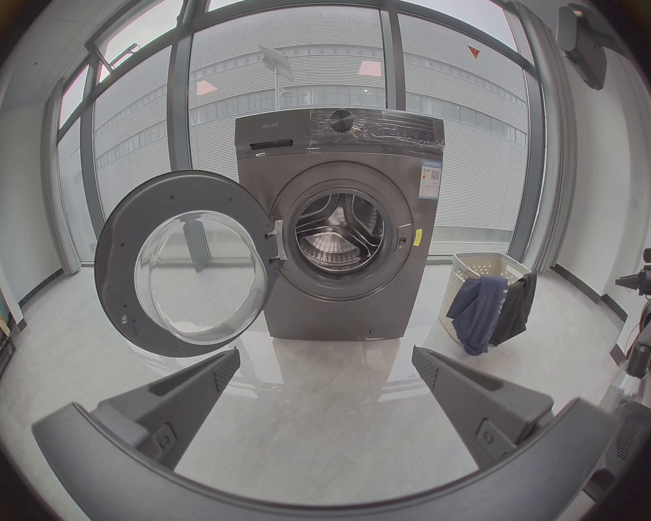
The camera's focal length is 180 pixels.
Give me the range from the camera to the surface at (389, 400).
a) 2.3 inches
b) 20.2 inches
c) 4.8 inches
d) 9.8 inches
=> b) 20.2 inches
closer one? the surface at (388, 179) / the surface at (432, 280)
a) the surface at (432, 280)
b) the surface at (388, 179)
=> b) the surface at (388, 179)
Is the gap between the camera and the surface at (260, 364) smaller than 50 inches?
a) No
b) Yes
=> b) Yes
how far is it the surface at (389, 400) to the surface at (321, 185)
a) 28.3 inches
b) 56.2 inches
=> a) 28.3 inches
